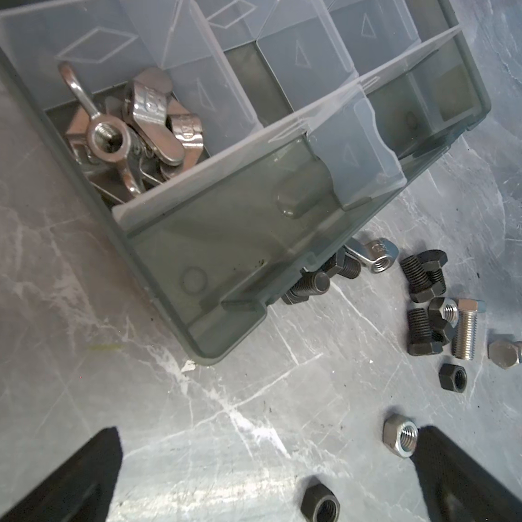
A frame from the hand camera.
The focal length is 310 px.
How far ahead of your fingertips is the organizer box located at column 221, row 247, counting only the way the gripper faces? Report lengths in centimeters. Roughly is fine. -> Looks like 11 cm.
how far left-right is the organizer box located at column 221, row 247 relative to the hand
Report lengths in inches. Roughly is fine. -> 1 in to the left to line up with the organizer box located at column 221, row 247.
